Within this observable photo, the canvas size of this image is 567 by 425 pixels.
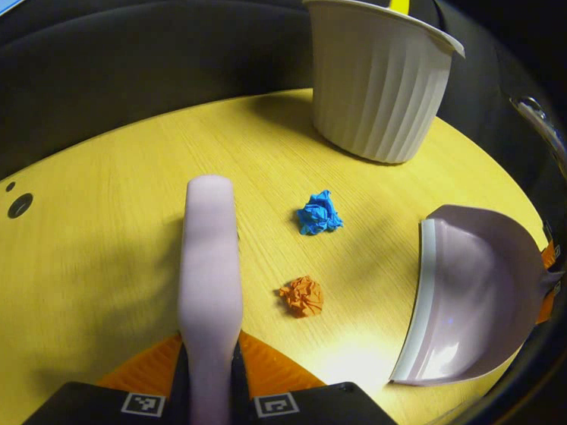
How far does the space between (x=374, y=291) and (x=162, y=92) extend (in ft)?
1.20

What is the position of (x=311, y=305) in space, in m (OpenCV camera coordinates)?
(0.024, 0.077, 0.169)

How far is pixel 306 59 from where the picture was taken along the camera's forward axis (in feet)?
1.18

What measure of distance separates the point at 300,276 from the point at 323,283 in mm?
21

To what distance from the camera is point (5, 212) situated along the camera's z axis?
15.7cm

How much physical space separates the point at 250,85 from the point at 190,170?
0.23 meters

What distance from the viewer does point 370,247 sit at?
0.726 feet

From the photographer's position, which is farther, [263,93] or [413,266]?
[263,93]

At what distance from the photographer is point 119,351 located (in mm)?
119

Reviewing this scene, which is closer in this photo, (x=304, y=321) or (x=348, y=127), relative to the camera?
(x=304, y=321)

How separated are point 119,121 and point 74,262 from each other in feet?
0.79

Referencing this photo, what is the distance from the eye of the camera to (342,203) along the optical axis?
0.25m

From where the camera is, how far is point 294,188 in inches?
9.88

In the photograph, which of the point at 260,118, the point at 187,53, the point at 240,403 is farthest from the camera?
the point at 260,118

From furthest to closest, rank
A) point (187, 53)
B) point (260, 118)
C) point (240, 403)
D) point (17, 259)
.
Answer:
1. point (260, 118)
2. point (187, 53)
3. point (17, 259)
4. point (240, 403)

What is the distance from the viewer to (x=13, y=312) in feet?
0.32

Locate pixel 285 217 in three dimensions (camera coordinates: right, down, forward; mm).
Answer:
(2, 5, 225)

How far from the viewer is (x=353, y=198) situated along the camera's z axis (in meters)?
0.26

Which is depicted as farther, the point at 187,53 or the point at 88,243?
the point at 187,53

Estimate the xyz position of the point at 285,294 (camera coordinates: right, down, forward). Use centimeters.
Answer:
(0.4, 7.0, 17.5)

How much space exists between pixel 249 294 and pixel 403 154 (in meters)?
0.27

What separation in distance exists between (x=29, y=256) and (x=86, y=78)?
0.25 meters

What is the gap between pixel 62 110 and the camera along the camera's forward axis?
0.18 m
